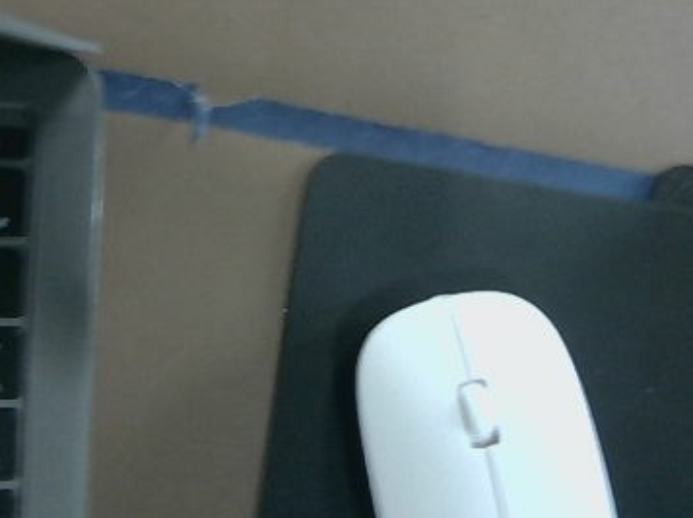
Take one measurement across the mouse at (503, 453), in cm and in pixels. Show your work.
Actual size ≈ 5.9 cm
Opposite edges: (370, 478), (597, 436)
Size in the image = √((597 − 370)² + (478 − 436)²) = 231 px
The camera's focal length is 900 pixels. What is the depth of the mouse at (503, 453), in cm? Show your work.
Distance from the camera = focal length × actual size / size in the image = 900 × 5.9 / 231 = 23.0 cm
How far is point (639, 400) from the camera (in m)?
0.248
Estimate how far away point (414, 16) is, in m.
0.241
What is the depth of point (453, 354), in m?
0.224
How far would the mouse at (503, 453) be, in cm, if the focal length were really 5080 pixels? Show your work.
Distance from the camera = focal length × actual size / size in the image = 5080 × 5.9 / 231 = 129.7 cm
